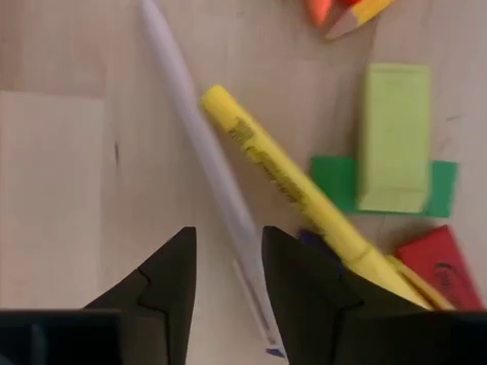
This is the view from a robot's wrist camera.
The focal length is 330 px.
If a loop walks image rows from top to bottom, which of the yellow stick located at (363, 258) or the green eraser located at (395, 135) does it hit last? Return JSON.
Answer:
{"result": "the yellow stick"}
Which side border of the image, right or left, has more space between it and the yellow stick located at (363, 258)? Return JSON.
Answer:
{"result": "left"}
Is the green eraser located at (395, 135) most distant from the left or right edge of the photo? Return JSON.
Answer:
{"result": "left"}
If this photo were cut into a left photo and a right photo, which one, left or right, would the green eraser located at (395, 135) mostly be missing from? Return JSON.
Answer:
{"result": "left"}
